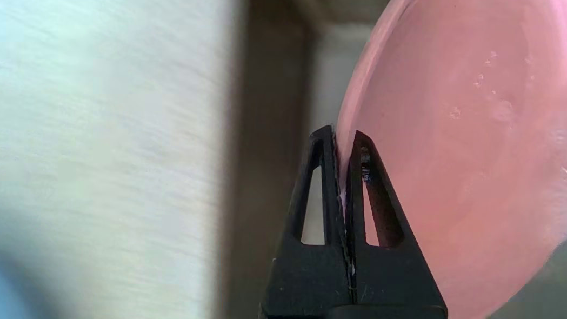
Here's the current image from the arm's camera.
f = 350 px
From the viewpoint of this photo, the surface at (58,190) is 21.8 cm away.
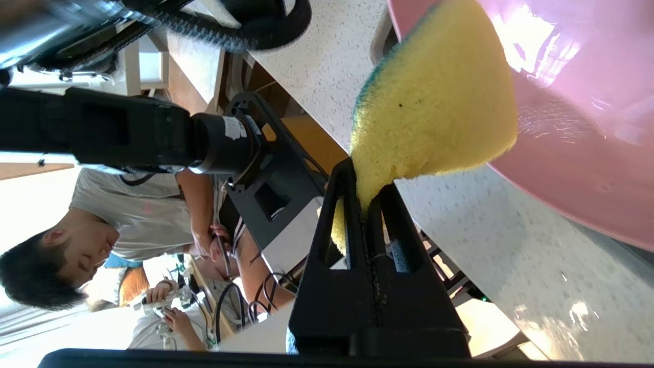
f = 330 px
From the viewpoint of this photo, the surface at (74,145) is 32.0 cm away.
